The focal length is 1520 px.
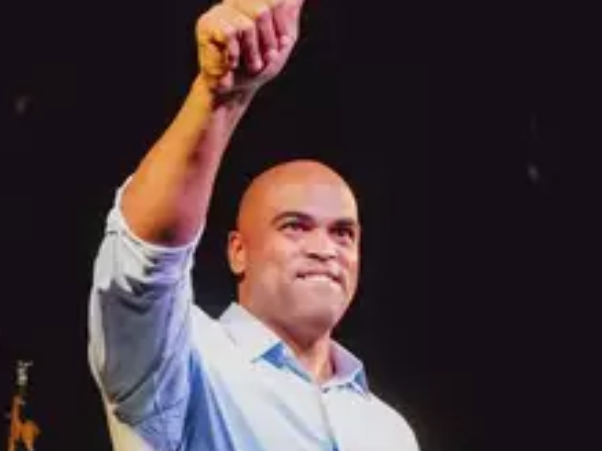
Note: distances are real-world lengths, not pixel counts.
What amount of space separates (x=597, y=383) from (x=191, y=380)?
336 cm

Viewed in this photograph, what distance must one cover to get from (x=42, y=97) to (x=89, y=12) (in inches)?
12.6

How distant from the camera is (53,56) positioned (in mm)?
4704

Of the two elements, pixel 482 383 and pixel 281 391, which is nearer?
pixel 281 391

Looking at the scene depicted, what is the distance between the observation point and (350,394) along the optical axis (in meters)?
2.67

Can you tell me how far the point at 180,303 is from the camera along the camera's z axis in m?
2.19

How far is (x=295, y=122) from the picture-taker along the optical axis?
4937mm

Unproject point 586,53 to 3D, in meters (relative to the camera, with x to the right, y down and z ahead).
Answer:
(0.88, -0.52, 4.70)

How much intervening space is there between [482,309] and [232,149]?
1.11 m

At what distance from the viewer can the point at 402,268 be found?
17.2 feet

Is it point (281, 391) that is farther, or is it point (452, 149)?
point (452, 149)

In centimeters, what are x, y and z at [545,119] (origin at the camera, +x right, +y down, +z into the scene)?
(80, -34, 499)

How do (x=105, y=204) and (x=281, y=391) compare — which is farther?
(x=105, y=204)

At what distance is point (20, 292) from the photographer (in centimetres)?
488

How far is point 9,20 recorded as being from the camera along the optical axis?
460 centimetres

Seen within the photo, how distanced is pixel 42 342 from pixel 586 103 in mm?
1902

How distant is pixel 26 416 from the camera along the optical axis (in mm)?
4809

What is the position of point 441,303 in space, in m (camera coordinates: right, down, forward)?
(0.49, 0.28, 5.33)

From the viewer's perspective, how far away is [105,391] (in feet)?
7.45

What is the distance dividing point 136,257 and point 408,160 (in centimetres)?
303

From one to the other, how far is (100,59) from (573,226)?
172 centimetres
